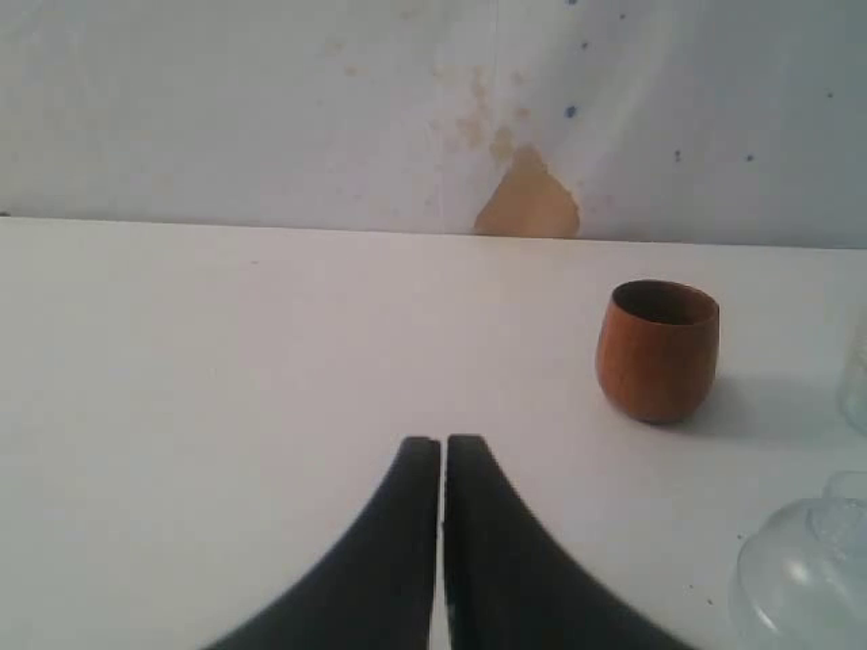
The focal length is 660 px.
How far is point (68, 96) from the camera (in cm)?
71.3
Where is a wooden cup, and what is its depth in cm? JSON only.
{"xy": [657, 348], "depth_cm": 40.9}
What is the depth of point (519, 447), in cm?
42.2
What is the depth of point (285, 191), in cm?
74.2
